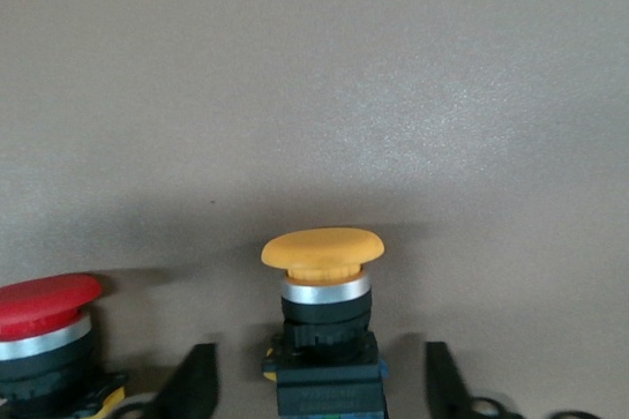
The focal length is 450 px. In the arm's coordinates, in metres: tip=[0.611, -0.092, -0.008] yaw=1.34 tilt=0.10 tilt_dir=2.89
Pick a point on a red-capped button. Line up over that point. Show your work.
Red-capped button: pixel (32, 308)
Going straight down, the gripper lands at: (320, 358)
Offset right in the image ≈ -0.089 m
Offset up in the image ≈ 0.025 m
Image right, in the arm's axes = (cos(yaw), sin(yaw)) = (cos(1.34), sin(1.34)) = (0.229, 0.973)
Image up, in the arm's axes = (-sin(yaw), cos(yaw)) = (-0.973, 0.229)
Move = offset right × image right + offset up × image up = -0.089 × (0.229, 0.973) + 0.025 × (-0.973, 0.229) = (-0.045, -0.081) m
New position = tip + move = (0.611, -0.092) + (-0.045, -0.081) = (0.566, -0.173) m
Length of the move = √((-0.045)² + (-0.081)²) = 0.093 m
Lined up before moving (within 0.02 m)? 0.093 ≥ 0.02, so no
